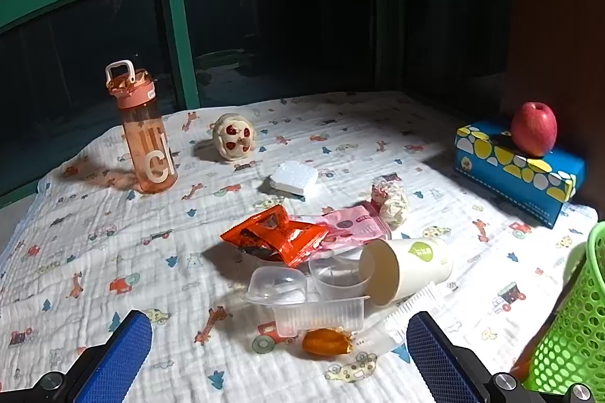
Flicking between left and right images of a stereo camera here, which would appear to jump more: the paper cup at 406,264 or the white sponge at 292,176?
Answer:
the paper cup
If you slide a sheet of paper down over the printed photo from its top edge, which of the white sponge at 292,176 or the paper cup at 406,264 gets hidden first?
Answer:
the white sponge
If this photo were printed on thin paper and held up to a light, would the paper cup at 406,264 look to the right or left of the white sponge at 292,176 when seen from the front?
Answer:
right
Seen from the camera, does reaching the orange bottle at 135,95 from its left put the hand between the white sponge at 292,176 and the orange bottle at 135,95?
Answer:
no
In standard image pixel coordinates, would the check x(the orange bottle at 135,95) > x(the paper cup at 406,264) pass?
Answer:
no
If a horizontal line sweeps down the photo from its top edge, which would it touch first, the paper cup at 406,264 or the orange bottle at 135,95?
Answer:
the orange bottle
